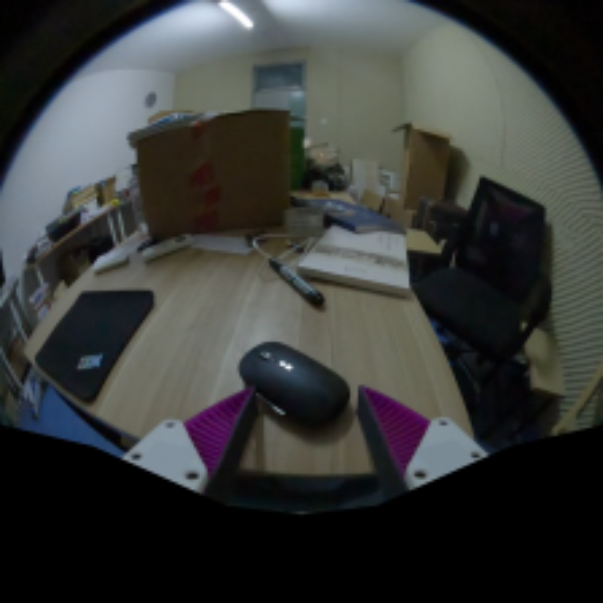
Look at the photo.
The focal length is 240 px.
Calculate the distance from the spot at pixel (340, 426) to the spot at pixel (284, 410). In inches, please. Round it.

2 inches.

How far off is the spot at pixel (270, 413) from whoever took this picture? In inches, please. Round it.

7 inches.

How far does the spot at pixel (216, 348) lie from the point of view of this shot? In inches, please. Round it.

10 inches.

distance camera the spot at pixel (340, 426)
In inches, please. Round it.

7 inches.

Tell me the distance between the spot at pixel (216, 348) and the spot at pixel (413, 240). In inches, please. Round it.

55 inches.

Quick one: depth of the spot at pixel (418, 211)? In inches, please. Round it.

62 inches.

Depth reading at the spot at pixel (284, 410)? In inches, please. Round it.

7 inches.

